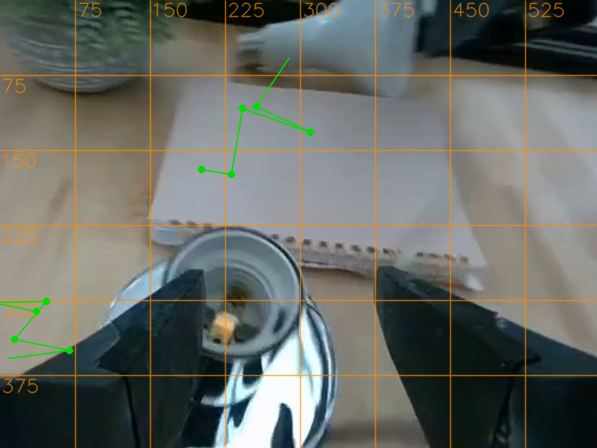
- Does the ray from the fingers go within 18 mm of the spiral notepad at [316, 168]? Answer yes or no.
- no
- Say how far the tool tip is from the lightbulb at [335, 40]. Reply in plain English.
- I'd put it at 223 mm.
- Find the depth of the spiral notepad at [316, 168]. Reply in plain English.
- About 245 mm.
